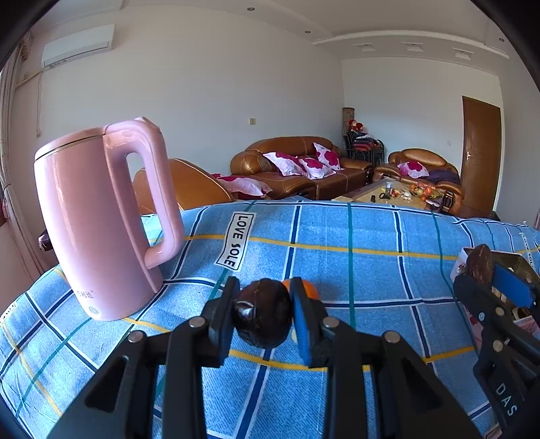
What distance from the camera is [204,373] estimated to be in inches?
5.46

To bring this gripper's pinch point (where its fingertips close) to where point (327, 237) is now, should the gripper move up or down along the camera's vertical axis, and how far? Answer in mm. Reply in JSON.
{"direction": "up", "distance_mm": 26}

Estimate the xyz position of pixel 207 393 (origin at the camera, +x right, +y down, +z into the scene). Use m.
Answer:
(-0.045, 0.129, 0.122)

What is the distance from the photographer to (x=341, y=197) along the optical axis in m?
1.551

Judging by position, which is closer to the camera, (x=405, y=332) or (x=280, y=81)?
(x=405, y=332)

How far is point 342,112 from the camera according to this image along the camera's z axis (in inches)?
144.65

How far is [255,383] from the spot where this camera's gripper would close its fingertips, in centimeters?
8.9

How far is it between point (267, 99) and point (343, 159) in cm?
159.8

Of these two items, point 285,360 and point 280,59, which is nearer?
point 285,360

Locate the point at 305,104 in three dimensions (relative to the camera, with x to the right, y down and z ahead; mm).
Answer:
(694, -2117, 2958)

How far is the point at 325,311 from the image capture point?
8.8 centimetres

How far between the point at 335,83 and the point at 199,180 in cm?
403.7

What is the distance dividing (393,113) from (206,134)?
11.647 feet

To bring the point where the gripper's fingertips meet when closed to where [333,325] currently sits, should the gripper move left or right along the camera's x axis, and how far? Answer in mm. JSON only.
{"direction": "right", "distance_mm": 29}

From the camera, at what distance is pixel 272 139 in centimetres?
253.2

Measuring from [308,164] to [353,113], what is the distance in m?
2.541

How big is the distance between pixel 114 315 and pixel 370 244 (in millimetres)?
350

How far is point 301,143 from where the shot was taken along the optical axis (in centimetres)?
276.9

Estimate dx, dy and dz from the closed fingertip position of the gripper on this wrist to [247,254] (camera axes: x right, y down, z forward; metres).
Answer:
(-0.021, -0.004, 0.143)

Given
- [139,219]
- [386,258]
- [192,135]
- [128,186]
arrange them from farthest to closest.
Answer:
1. [192,135]
2. [386,258]
3. [139,219]
4. [128,186]

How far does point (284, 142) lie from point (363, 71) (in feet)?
9.379

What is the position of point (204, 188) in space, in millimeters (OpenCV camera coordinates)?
(-293, -208, 970)

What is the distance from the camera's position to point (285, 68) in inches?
96.96

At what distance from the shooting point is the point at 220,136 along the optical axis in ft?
7.347

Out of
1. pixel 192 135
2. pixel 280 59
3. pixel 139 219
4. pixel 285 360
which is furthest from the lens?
pixel 280 59

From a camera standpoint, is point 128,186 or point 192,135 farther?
point 192,135

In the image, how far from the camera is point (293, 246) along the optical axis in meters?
0.274
